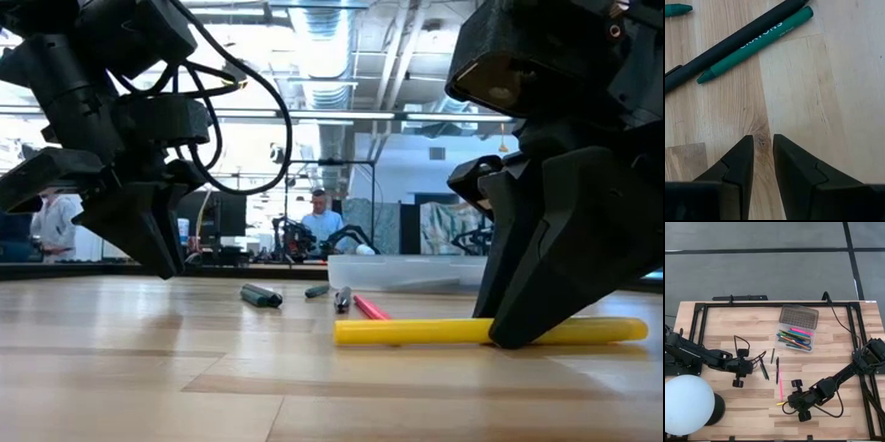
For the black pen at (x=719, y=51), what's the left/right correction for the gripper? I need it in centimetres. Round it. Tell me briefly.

About 3 cm to the left.

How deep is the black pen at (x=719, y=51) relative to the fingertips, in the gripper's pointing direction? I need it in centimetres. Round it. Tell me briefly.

5 cm ahead.

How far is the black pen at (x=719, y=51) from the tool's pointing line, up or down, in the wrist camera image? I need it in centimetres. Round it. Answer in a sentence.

Go 5 cm up.

